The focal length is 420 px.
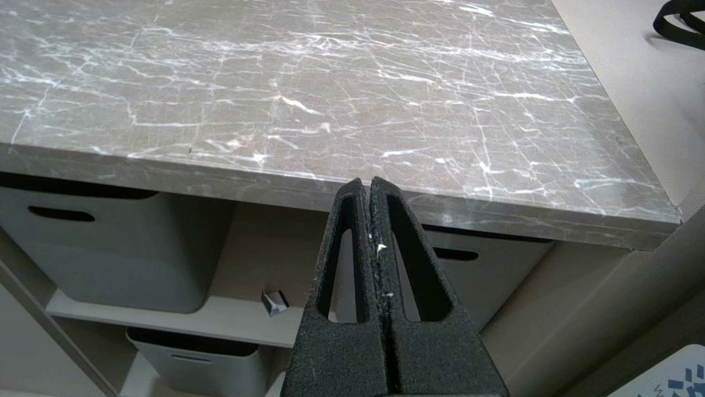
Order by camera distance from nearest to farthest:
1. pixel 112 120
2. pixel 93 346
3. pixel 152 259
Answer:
1. pixel 112 120
2. pixel 152 259
3. pixel 93 346

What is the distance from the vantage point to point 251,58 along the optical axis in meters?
0.450

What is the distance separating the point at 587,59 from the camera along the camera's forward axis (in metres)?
0.517

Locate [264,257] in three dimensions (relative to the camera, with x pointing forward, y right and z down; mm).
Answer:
(783, -165, 108)

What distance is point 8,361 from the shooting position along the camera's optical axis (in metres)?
0.809

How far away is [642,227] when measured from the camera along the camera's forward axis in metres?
0.347

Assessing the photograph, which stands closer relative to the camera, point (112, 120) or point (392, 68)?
point (112, 120)

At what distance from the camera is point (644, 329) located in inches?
16.86

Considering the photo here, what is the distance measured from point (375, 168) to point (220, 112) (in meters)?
0.149

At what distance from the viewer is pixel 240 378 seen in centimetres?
84.9

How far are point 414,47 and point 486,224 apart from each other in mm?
244

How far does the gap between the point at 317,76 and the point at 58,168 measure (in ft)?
0.822

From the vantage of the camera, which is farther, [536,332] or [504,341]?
[504,341]

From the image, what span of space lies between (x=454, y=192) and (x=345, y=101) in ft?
0.462

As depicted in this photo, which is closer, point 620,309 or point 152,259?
point 620,309

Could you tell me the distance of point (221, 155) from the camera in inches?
13.41

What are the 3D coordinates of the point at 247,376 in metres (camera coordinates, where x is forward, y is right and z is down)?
(0.841, -0.213, 0.356)

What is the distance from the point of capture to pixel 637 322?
0.427 metres

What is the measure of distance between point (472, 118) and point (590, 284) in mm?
202

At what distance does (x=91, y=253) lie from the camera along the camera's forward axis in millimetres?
550

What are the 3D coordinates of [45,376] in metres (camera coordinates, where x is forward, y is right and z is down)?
(0.859, -0.652, 0.377)

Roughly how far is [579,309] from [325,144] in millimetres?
314

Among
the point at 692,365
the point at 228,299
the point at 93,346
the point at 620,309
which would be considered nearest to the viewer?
the point at 692,365
